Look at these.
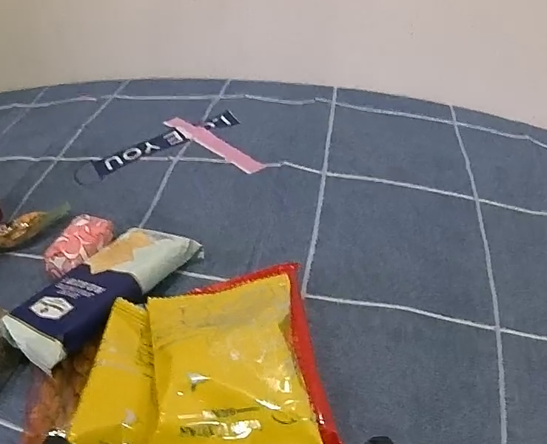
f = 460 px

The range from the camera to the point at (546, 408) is 21.2 cm.
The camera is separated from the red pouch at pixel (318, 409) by 18.4 cm.
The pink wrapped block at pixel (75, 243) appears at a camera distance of 27.8 cm.
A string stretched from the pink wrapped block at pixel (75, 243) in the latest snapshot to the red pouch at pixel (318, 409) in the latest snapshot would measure 18.9 cm.
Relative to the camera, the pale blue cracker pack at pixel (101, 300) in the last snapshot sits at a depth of 22.9 cm.
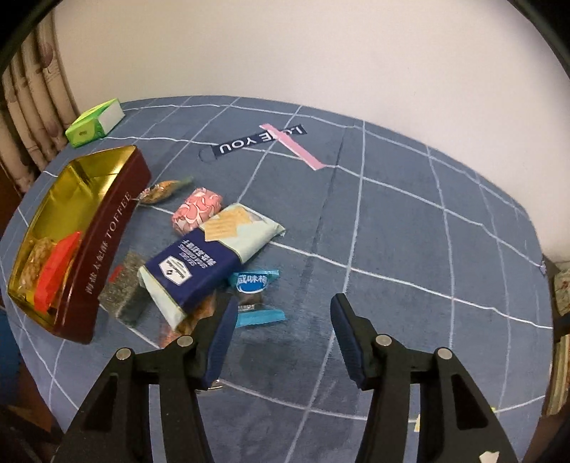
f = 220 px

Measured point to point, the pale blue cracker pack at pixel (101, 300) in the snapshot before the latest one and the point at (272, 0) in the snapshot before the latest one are 36.4 cm apart.
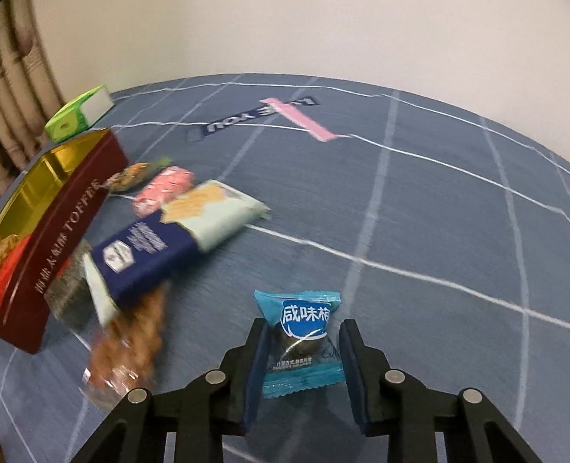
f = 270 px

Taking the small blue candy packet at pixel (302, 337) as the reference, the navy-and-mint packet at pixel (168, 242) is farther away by 3.7 cm.
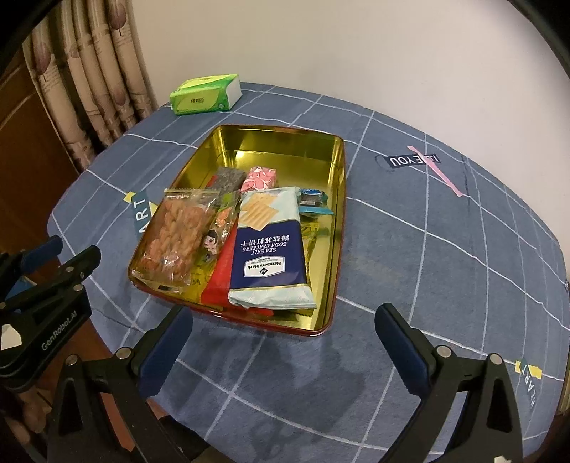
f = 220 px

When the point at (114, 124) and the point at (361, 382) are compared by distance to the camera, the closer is the point at (361, 382).
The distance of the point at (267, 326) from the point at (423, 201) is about 27.1 cm.
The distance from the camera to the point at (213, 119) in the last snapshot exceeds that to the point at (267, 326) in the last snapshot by 22.2 cm.
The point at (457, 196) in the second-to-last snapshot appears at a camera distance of 18.1 cm.
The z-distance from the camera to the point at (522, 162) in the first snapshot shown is 39.0 cm.
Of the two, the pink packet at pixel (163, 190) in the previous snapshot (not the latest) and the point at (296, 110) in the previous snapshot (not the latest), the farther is the point at (296, 110) in the previous snapshot (not the latest).
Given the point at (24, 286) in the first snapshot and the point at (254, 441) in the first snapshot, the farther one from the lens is the point at (24, 286) in the first snapshot.
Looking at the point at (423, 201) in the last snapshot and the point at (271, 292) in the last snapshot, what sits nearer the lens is the point at (271, 292) in the last snapshot.
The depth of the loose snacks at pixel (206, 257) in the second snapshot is 15.8 cm.
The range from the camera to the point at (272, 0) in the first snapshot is 44.4 cm.
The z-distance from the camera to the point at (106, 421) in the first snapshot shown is 16.7 cm.
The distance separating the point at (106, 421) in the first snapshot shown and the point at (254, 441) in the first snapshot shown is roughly 6.3 cm.
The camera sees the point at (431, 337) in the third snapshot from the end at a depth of 15.5 cm.
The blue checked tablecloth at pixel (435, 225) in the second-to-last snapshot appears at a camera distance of 16.5 cm.
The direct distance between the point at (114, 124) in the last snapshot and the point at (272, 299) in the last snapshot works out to 94.1 cm.
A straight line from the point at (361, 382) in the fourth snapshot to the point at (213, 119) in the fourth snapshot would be 46.7 cm long.
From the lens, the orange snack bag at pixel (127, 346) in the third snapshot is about 11.4 cm away.
